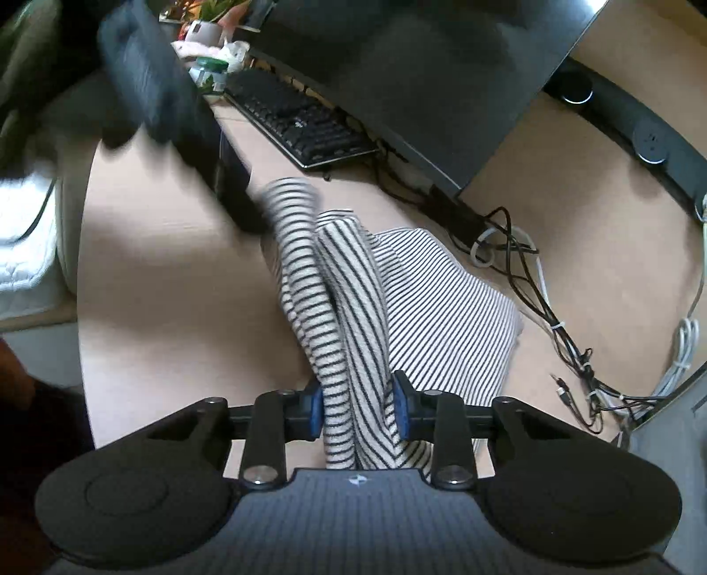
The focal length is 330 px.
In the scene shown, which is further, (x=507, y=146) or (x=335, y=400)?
(x=507, y=146)

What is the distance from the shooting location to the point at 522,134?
449 mm

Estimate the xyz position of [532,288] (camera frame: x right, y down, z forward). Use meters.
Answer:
(0.271, -0.021, 0.462)

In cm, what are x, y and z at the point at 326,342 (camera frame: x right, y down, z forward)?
(-1.1, 1.5, 13.0)

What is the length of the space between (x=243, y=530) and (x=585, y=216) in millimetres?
535

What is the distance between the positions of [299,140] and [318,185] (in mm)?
84

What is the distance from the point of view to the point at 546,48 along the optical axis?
241 millimetres

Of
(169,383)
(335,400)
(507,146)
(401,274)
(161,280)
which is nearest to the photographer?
(335,400)

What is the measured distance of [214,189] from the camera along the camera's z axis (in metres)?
0.100

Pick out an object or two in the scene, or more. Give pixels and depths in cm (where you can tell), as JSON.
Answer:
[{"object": "large dark monitor", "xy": [420, 66], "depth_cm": 35.6}, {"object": "black-and-white striped garment", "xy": [442, 309]}, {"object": "black keyboard", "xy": [301, 119], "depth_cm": 47.9}, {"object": "light wooden desk", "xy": [155, 287], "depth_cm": 20.4}]

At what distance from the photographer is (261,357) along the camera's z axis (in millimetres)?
207

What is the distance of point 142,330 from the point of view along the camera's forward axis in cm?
17.7

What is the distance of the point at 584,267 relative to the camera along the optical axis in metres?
0.413

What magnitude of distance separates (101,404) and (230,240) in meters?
0.176

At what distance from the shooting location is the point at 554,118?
40.4 centimetres

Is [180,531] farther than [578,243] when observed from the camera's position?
No

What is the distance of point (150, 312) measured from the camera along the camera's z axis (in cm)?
18.8

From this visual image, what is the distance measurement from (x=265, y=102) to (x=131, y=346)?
0.504 metres
